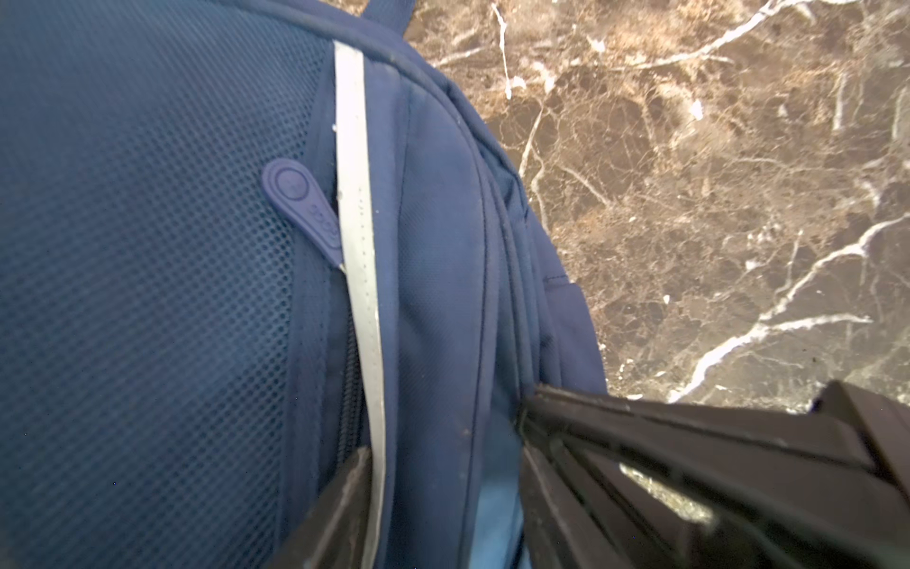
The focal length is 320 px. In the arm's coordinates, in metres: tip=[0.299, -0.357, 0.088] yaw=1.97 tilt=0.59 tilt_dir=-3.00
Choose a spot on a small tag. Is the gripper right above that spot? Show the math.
Small tag: pixel (292, 190)
Spot straight below the gripper: (445, 463)
Offset right in the picture ≈ -0.044 m
Offset up in the picture ≈ 0.073 m
Picture right, in the arm's axes = (cos(yaw), sin(yaw)) = (cos(1.97), sin(1.97)) = (-0.389, 0.921)
Picture up, in the arm's axes = (-sin(yaw), cos(yaw)) = (-0.921, -0.389)
Move = offset right × picture right + offset up × picture up = -0.044 × (-0.389, 0.921) + 0.073 × (-0.921, -0.389) = (-0.050, -0.069) m
Goal = tip + move = (0.299, -0.357) + (-0.050, -0.069) = (0.249, -0.426) m
Distance to move = √((-0.050)² + (-0.069)²) = 0.085 m
Lined up (within 0.02 m)? 0.085 ≥ 0.02, so no
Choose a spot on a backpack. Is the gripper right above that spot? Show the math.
Backpack: pixel (216, 190)
Spot straight below the gripper: (445, 463)
Offset right in the picture ≈ -0.061 m
Offset up in the picture ≈ 0.071 m
Picture right, in the arm's axes = (cos(yaw), sin(yaw)) = (cos(1.97), sin(1.97)) = (-0.389, 0.921)
Picture up, in the arm's axes = (-sin(yaw), cos(yaw)) = (-0.921, -0.389)
Move = offset right × picture right + offset up × picture up = -0.061 × (-0.389, 0.921) + 0.071 × (-0.921, -0.389) = (-0.042, -0.084) m
Goal = tip + move = (0.299, -0.357) + (-0.042, -0.084) = (0.257, -0.441) m
Distance to move = √((-0.042)² + (-0.084)²) = 0.094 m
Lined up (within 0.02 m)? 0.094 ≥ 0.02, so no
